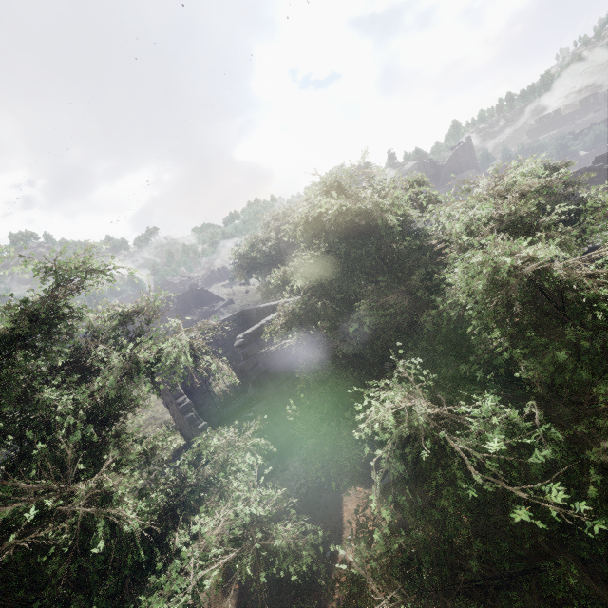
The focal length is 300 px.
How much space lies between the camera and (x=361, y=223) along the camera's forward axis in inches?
219

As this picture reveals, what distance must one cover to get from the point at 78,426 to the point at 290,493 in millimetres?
7431

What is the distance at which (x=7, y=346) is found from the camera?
175 inches

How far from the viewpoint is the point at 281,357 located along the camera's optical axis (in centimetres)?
1201

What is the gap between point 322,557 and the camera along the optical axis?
772cm

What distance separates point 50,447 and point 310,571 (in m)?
6.57

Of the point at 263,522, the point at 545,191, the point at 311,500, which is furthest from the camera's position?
the point at 311,500

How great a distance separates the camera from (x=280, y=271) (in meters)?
7.41

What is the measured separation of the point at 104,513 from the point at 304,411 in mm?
3345

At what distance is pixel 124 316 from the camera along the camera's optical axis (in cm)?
694

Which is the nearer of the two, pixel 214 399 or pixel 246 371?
pixel 246 371

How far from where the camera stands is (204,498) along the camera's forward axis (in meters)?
4.13

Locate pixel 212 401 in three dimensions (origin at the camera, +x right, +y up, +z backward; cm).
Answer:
(-471, -500, -1562)

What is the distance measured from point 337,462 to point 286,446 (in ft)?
23.2

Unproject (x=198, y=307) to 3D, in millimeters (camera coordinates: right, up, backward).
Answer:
(-19415, -609, -55719)

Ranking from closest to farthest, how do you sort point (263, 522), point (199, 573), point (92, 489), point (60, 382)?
point (199, 573)
point (92, 489)
point (263, 522)
point (60, 382)

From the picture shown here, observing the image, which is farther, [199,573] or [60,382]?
[60,382]

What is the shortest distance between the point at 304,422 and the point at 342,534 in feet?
15.2

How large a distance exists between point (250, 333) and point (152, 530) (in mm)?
7492

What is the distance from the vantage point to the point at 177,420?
14.1m

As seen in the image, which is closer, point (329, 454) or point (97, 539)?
point (97, 539)

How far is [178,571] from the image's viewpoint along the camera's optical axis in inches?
121

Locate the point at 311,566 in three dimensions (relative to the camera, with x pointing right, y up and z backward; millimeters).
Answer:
(174, -6430, -7441)
